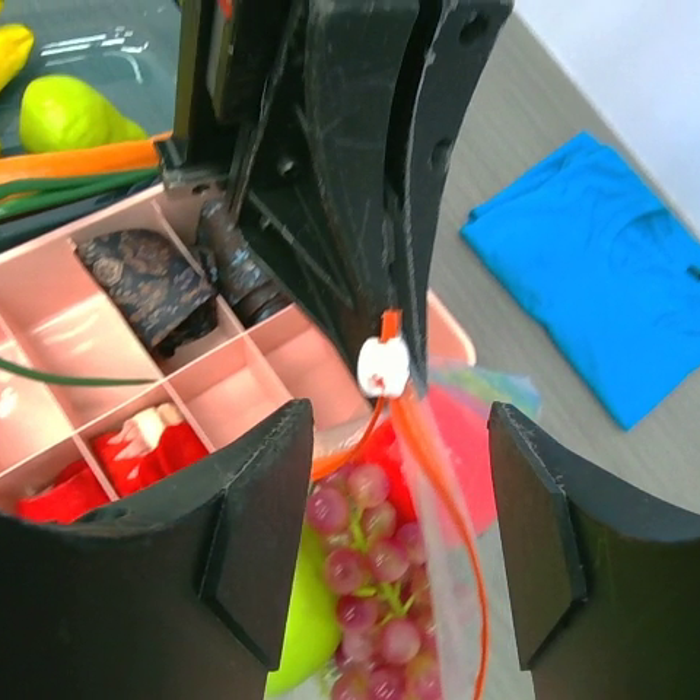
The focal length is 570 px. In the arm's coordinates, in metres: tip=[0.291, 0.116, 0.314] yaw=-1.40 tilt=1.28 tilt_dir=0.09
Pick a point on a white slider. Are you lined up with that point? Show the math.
White slider: pixel (385, 366)
Where the gripper would land if it went straight down: (338, 484)
Offset right in the image ≈ -0.003 m
Offset up in the image ≈ 0.016 m
Image right, in the arm's axes = (cos(yaw), sin(yaw)) = (cos(-1.40), sin(-1.40)) = (0.170, -0.985)
Image up, in the arm's axes = (-sin(yaw), cos(yaw)) = (0.985, 0.170)
Move = offset right * image right + offset up * image up = -0.003 * (0.170, -0.985) + 0.016 * (0.985, 0.170) = (0.015, 0.006) m
New position = tip + move = (0.291, 0.116) + (0.015, 0.006) = (0.306, 0.122) m
Distance to move = sqrt(0.015^2 + 0.006^2) = 0.016 m
Lined up (within 0.02 m)? 0.016 < 0.02, so yes
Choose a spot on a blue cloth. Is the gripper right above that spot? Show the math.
Blue cloth: pixel (613, 277)
Where the gripper would land if it went straight down: (338, 484)
Offset right in the image ≈ 0.273 m
Offset up in the image ≈ 0.231 m
Image right, in the arm's axes = (cos(yaw), sin(yaw)) = (cos(-1.40), sin(-1.40)) = (0.170, -0.985)
Image up, in the arm's axes = (-sin(yaw), cos(yaw)) = (0.985, 0.170)
Move = offset right * image right + offset up * image up = 0.273 * (0.170, -0.985) + 0.231 * (0.985, 0.170) = (0.274, -0.230) m
New position = tip + move = (0.291, 0.116) + (0.274, -0.230) = (0.565, -0.114) m
Distance to move = sqrt(0.274^2 + (-0.230)^2) = 0.358 m
Lined up (within 0.02 m)? 0.358 >= 0.02, so no
